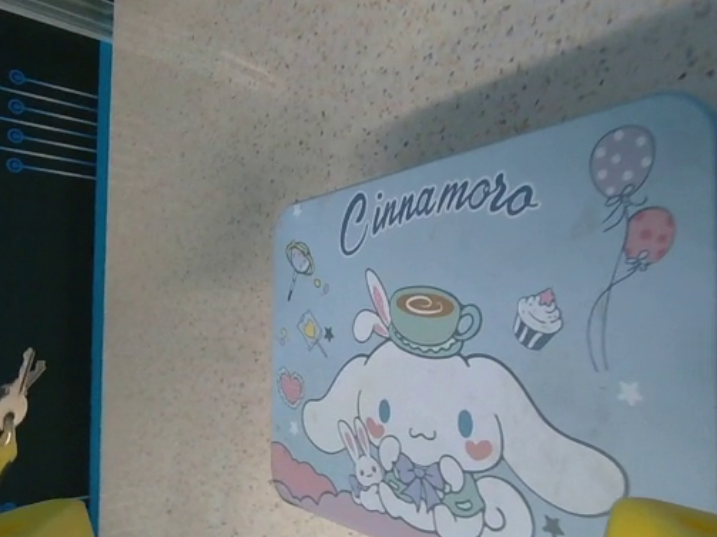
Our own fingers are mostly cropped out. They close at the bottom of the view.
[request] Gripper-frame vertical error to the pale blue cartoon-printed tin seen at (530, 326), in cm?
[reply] Up: 0.4 cm.
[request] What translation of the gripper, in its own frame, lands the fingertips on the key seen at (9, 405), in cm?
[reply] Left: 12.2 cm, down: 4.5 cm, forward: 9.8 cm.
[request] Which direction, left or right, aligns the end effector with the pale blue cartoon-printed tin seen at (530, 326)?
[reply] Right.
